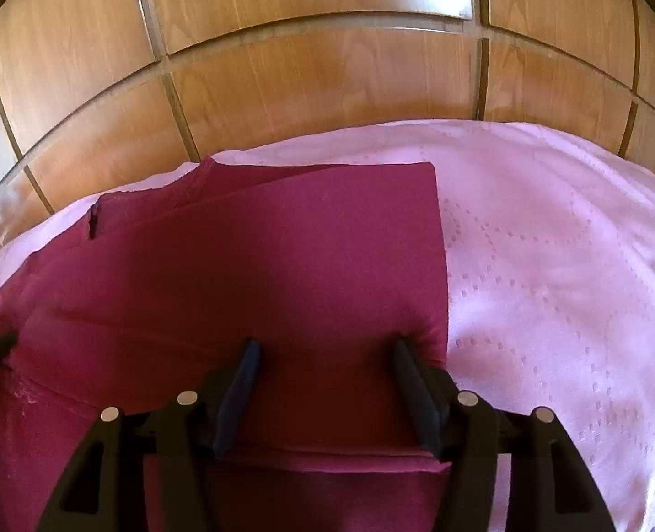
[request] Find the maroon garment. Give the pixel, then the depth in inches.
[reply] 243,263, 5.2 inches
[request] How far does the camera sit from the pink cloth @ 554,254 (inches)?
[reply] 5.4 inches
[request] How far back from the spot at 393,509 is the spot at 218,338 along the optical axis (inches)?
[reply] 1.8 inches
